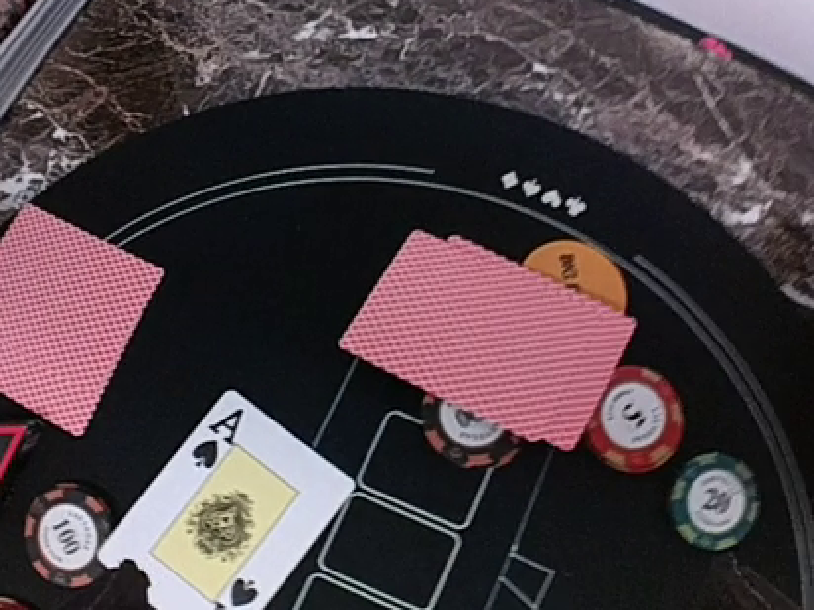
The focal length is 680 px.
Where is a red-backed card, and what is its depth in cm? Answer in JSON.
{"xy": [467, 324], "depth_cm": 27.0}
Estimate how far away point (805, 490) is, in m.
0.256
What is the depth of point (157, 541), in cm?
23.4
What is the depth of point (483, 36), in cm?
34.5
